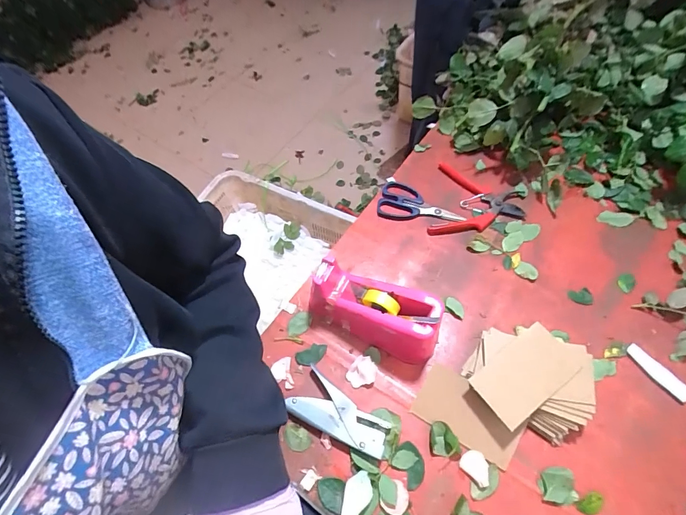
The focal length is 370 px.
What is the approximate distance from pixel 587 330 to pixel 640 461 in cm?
17.7

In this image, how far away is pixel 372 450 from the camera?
19.09 inches

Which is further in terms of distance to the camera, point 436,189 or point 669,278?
point 436,189

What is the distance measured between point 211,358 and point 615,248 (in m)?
0.67

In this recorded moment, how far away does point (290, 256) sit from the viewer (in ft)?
4.34

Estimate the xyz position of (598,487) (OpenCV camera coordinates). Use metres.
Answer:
(0.329, 0.296, 0.471)

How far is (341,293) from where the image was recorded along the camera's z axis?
0.54 metres

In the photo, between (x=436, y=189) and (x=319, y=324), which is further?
(x=436, y=189)

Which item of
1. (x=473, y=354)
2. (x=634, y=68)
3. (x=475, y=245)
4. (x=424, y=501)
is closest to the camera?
(x=424, y=501)

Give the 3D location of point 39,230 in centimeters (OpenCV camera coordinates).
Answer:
(-14.4, -1.3, 17.4)

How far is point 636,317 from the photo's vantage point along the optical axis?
0.57 metres

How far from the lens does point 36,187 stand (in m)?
0.17

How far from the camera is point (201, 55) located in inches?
74.63

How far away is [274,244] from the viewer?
133.9 cm

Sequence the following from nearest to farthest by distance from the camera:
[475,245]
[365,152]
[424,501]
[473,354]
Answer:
[424,501] < [473,354] < [475,245] < [365,152]

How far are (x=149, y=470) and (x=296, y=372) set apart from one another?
0.31 meters

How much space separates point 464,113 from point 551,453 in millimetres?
618

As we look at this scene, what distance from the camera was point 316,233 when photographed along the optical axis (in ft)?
4.50

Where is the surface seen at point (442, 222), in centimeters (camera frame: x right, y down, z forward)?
(18.2, -6.5, 66.8)

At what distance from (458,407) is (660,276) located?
40.3 cm

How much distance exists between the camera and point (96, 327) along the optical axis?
0.660 feet

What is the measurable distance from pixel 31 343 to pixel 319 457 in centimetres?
42.3

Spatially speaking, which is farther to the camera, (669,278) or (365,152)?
(365,152)
